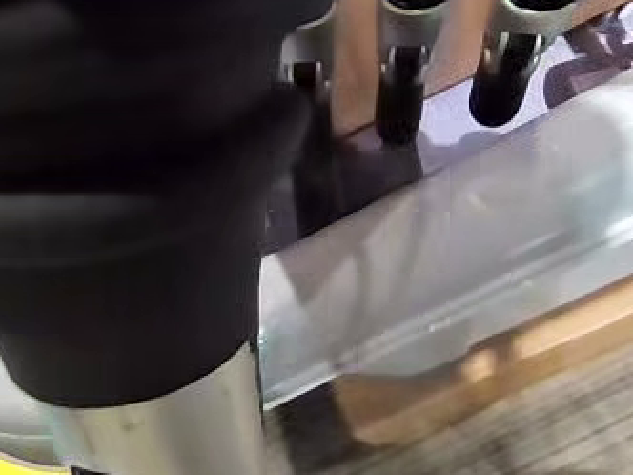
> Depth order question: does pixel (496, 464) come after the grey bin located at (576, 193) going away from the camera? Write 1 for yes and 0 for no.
1
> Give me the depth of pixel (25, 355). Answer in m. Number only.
0.059
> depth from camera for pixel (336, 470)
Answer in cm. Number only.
59.9
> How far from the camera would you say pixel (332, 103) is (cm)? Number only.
15.1
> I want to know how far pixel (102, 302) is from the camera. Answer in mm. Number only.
55
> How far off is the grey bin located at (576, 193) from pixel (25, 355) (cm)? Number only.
10.5
